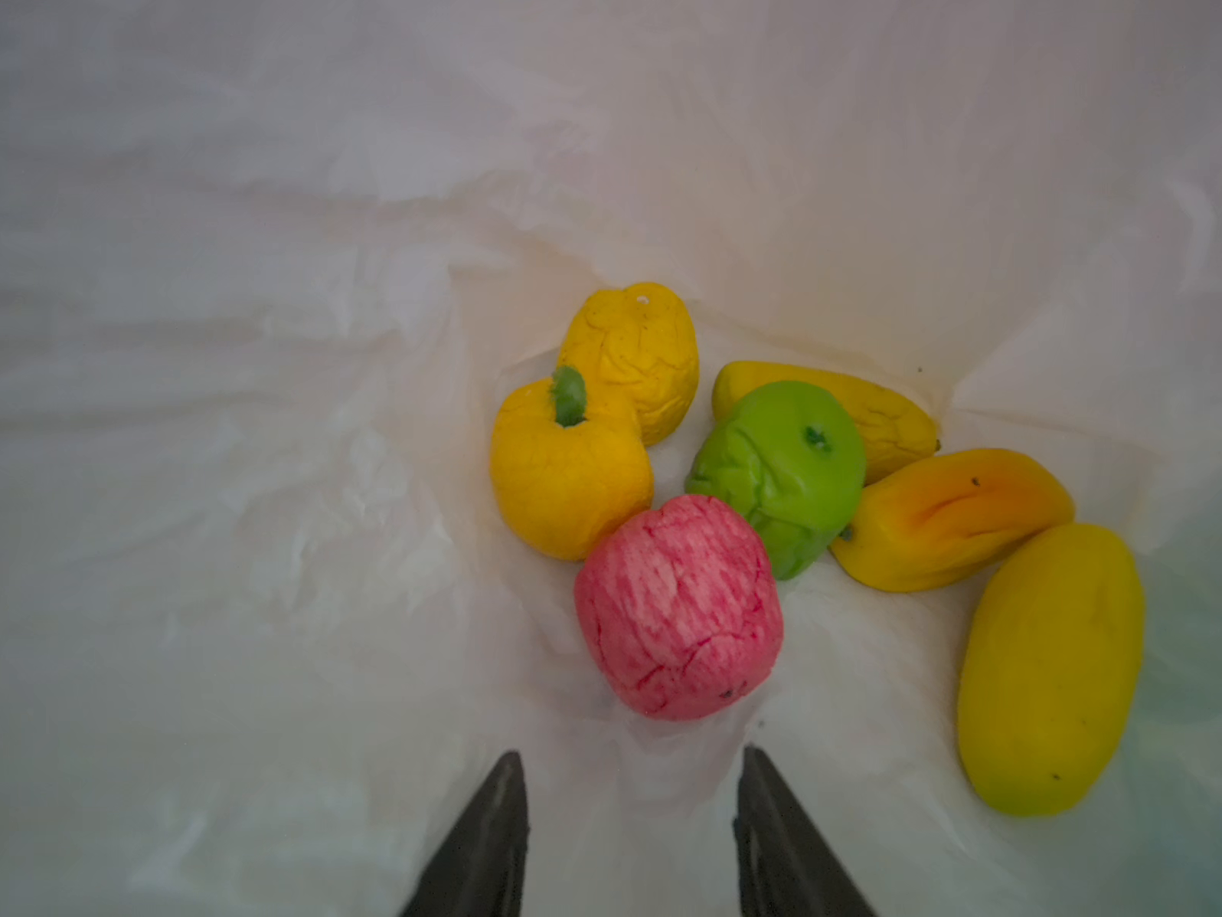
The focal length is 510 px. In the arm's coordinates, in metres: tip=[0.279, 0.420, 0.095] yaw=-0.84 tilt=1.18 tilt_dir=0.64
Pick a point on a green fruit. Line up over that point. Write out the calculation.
Green fruit: pixel (783, 475)
Spot straight below the gripper: (579, 837)
Offset right in the image ≈ 0.058 m
Offset up in the image ≈ 0.096 m
Image right, in the arm's axes = (cos(yaw), sin(yaw)) = (cos(-0.84), sin(-0.84)) = (0.667, -0.745)
Image up, in the arm's axes = (-sin(yaw), cos(yaw)) = (0.745, 0.667)
Move = offset right × image right + offset up × image up = 0.058 × (0.667, -0.745) + 0.096 × (0.745, 0.667) = (0.110, 0.021) m
Goal = tip + move = (0.279, 0.420) + (0.110, 0.021) = (0.389, 0.441) m
Length of the move = √(0.110² + 0.021²) = 0.112 m
Lined up before the move (within 0.02 m)? 0.112 ≥ 0.02, so no
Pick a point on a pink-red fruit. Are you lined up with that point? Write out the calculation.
Pink-red fruit: pixel (678, 607)
Spot straight below the gripper: (579, 837)
Offset right in the image ≈ 0.017 m
Offset up in the image ≈ 0.044 m
Image right, in the arm's axes = (cos(yaw), sin(yaw)) = (cos(-0.84), sin(-0.84)) = (0.667, -0.745)
Image up, in the arm's axes = (-sin(yaw), cos(yaw)) = (0.745, 0.667)
Move = offset right × image right + offset up × image up = 0.017 × (0.667, -0.745) + 0.044 × (0.745, 0.667) = (0.044, 0.017) m
Goal = tip + move = (0.279, 0.420) + (0.044, 0.017) = (0.323, 0.437) m
Length of the move = √(0.044² + 0.017²) = 0.047 m
Lined up (within 0.02 m)? 0.047 ≥ 0.02, so no
